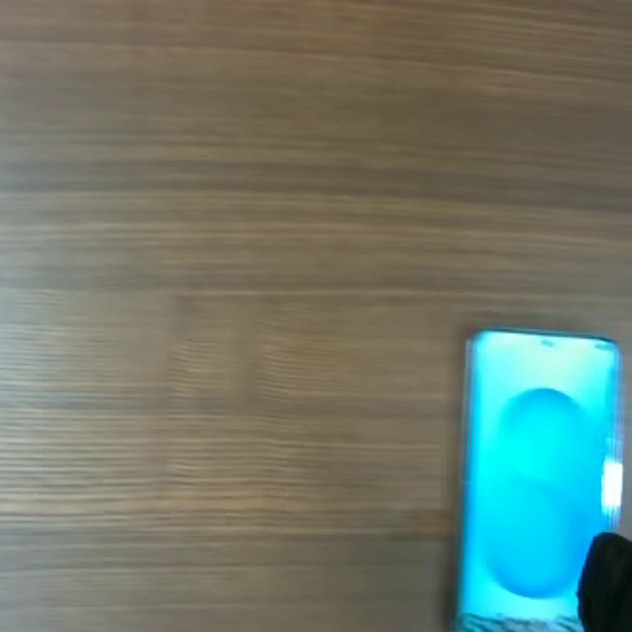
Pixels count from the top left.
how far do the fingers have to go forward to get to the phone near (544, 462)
Approx. 160 mm.

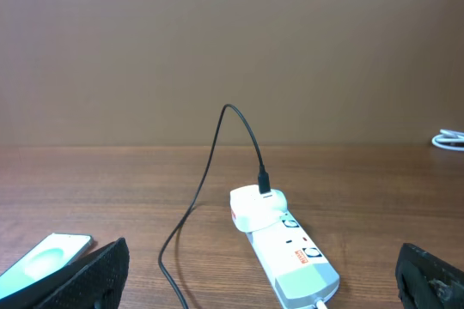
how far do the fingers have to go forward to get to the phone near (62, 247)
Approx. 199 mm.

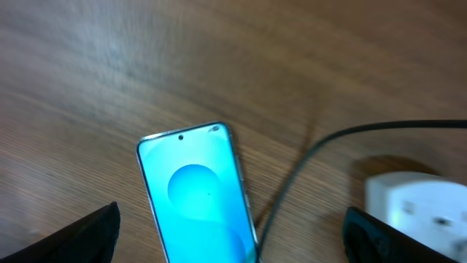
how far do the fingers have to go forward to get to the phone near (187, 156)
Approx. 78 mm.

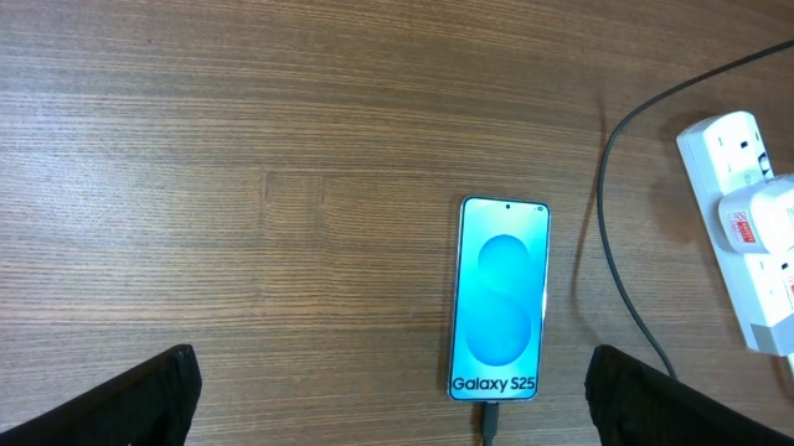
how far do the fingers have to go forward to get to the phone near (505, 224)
Approx. 191 mm.

